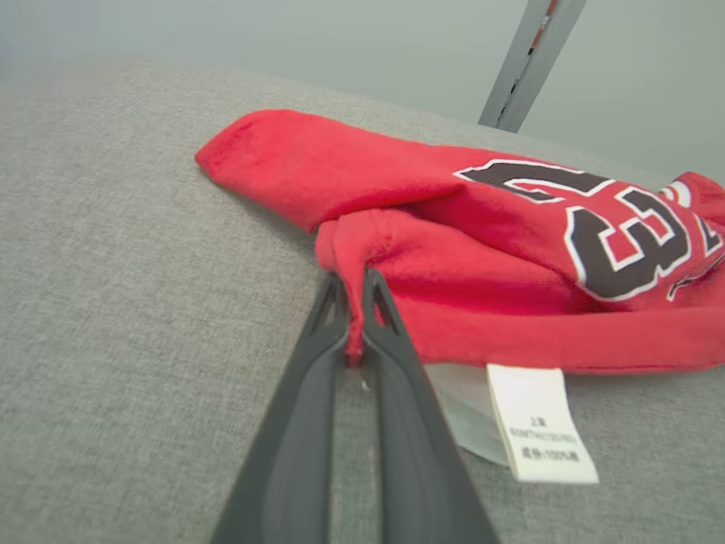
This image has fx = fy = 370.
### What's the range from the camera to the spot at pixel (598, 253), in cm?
14.9 cm

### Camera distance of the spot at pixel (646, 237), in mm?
161 mm

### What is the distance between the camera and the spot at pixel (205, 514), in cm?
11.1 cm

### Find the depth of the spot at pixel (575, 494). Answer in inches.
5.4 in

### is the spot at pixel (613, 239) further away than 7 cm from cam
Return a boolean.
true

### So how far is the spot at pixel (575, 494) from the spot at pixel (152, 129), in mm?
298 mm

